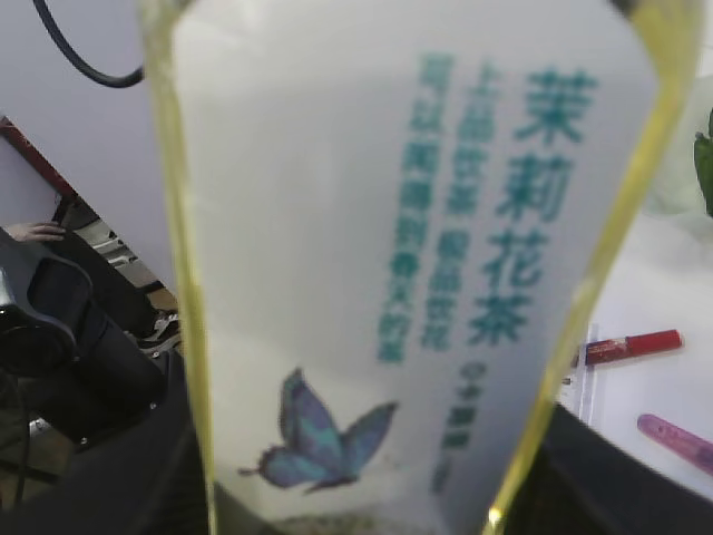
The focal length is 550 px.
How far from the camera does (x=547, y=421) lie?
8.5 cm

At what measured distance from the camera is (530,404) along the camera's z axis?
2.68 inches

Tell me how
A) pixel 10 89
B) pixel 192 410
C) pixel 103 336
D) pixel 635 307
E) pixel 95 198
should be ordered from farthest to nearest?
pixel 95 198 > pixel 10 89 > pixel 103 336 > pixel 635 307 > pixel 192 410

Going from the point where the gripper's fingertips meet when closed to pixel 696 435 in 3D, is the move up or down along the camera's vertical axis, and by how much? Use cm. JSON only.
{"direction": "down", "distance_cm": 9.1}

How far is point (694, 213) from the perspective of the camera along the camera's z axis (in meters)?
0.460

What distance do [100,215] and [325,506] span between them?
1.289 metres

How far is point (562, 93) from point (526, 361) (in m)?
0.030

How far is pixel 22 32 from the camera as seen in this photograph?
95.0 cm

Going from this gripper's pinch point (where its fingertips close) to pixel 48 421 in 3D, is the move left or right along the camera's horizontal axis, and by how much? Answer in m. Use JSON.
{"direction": "left", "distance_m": 0.273}

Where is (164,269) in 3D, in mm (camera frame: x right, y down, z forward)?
(-468, 54, 1324)

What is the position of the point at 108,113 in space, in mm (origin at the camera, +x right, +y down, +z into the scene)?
(-471, -252, 1040)

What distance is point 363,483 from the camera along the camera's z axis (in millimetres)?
69

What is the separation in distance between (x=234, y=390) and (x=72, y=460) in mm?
524

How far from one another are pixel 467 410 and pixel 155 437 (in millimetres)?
48

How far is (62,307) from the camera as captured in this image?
1.449 ft

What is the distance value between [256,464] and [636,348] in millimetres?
376

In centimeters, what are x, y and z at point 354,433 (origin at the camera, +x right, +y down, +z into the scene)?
(0.0, 2.2, 6.4)

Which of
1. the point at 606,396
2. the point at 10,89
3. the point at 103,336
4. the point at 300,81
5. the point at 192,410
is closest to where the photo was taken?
the point at 300,81

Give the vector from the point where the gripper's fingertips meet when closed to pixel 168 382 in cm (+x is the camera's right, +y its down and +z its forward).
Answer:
(-18.1, 10.6, 40.8)

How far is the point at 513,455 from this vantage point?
0.074 m

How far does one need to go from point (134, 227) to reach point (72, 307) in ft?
2.752

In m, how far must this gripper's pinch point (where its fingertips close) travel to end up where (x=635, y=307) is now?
0.373

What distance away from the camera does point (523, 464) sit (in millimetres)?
81

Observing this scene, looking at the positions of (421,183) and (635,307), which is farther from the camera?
(635,307)

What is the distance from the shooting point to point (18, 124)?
3.591 ft

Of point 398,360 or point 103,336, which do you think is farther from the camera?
point 103,336

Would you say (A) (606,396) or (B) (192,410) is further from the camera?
(A) (606,396)
